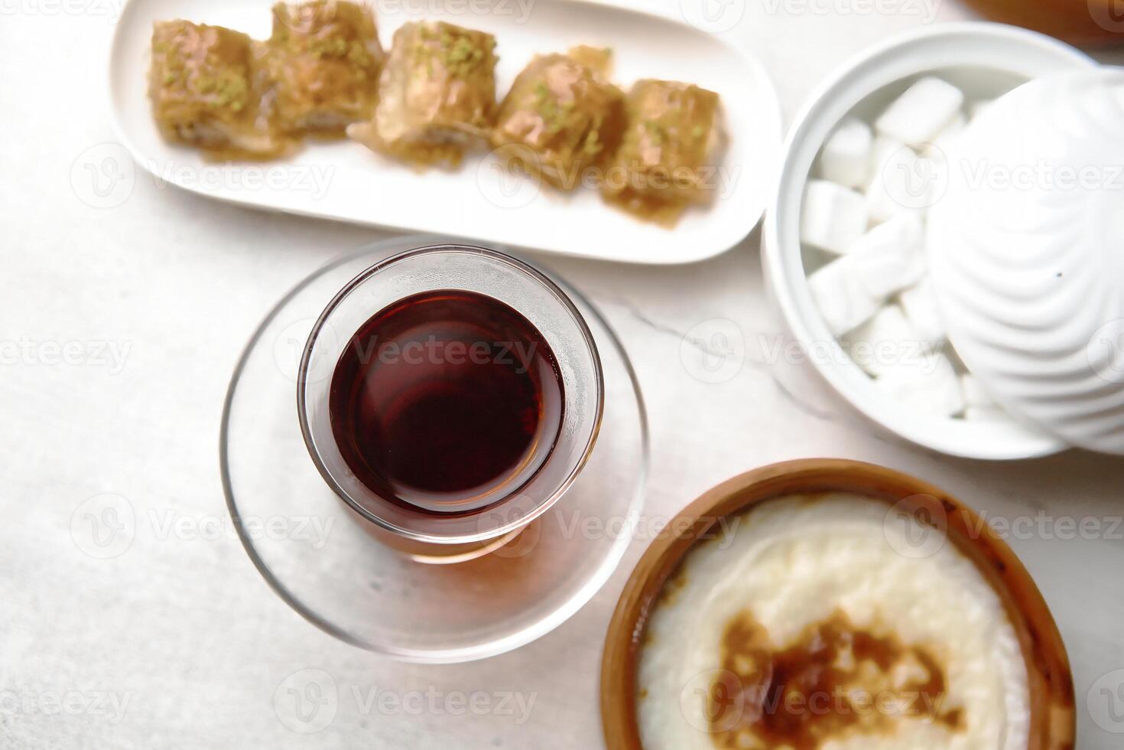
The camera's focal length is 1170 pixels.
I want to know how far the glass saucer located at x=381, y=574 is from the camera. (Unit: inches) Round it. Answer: 11 inches or so.
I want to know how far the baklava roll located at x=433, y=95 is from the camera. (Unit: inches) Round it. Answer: 12 inches or so.
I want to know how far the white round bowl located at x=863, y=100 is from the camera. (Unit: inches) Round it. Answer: 12 inches or so.
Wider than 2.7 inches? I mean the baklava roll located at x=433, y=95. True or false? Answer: false
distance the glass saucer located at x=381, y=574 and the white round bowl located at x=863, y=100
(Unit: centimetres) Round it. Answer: My estimate is 17 centimetres.
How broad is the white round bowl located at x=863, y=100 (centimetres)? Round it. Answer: 10 centimetres or so.
